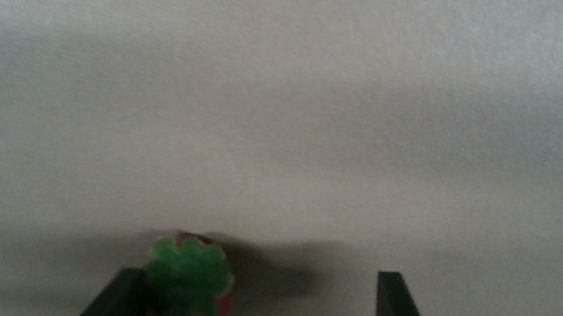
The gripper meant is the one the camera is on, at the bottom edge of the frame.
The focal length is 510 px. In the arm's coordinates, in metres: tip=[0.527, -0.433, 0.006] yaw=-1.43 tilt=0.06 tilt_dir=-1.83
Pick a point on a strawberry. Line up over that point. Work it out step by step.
Strawberry: pixel (187, 289)
Where the gripper would land: (262, 294)
Offset right in the image ≈ -0.021 m
Offset up in the image ≈ 0.013 m
Image right, in the arm's axes = (cos(yaw), sin(yaw)) = (cos(-1.43), sin(-1.43)) = (0.140, -0.990)
Image up, in the arm's axes = (-sin(yaw), cos(yaw)) = (0.990, 0.140)
Move = offset right × image right + offset up × image up = -0.021 × (0.140, -0.990) + 0.013 × (0.990, 0.140) = (0.010, 0.023) m
New position = tip + move = (0.527, -0.433) + (0.010, 0.023) = (0.537, -0.410) m
Distance to move = √(0.010² + 0.023²) = 0.025 m
Lined up before moving (within 0.02 m)? 0.025 ≥ 0.02, so no
